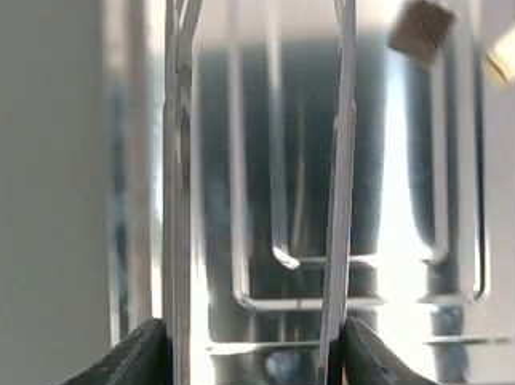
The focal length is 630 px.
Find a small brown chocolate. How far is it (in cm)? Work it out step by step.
Position in the image: (419, 32)
Edges: (408, 57), (434, 4)
Apparent size = √((434 - 408)² + (57 - 4)²) = 59 px
True size ≈ 3.1 cm
Distance from the camera = focal length · true size / apparent size = 630 · 3.1 / 59 = 33.1 cm
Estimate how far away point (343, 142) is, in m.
0.332
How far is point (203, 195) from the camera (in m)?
0.332
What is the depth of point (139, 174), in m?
0.330
